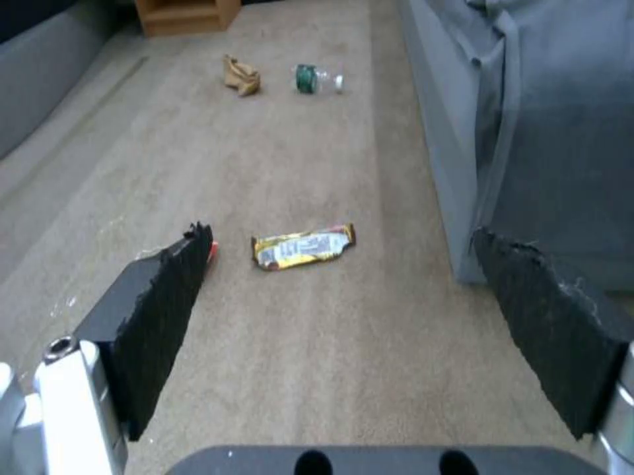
Input: Length of the yellow wrapper at 303,247 (inches)? Roughly is fine.
Output: 8 inches
